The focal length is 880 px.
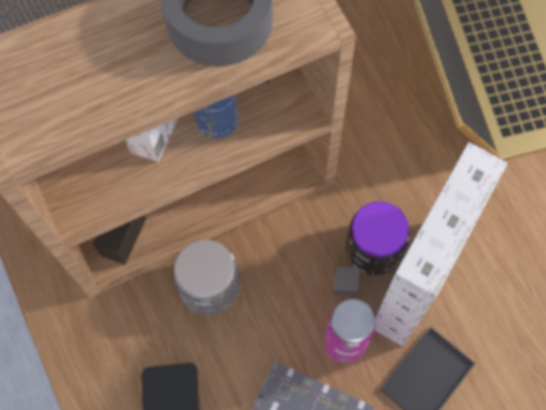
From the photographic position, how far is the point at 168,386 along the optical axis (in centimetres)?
123.6

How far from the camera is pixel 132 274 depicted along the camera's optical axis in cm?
128.2

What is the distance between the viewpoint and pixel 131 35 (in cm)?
92.2

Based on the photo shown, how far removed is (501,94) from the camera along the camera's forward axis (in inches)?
54.02

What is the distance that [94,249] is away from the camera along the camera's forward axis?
4.242 feet

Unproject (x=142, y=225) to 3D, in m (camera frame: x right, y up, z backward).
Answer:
(-0.186, -0.028, -1.298)

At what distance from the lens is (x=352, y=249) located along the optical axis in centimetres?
123.6

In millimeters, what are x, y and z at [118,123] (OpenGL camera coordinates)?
(-152, 80, -889)

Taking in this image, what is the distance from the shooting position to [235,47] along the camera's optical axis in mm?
878

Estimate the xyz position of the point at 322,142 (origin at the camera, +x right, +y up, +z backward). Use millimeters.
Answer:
(68, 86, -1213)

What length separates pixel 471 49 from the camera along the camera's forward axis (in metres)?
1.399

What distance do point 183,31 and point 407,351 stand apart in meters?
0.606

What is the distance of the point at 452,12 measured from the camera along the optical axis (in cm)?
142.4
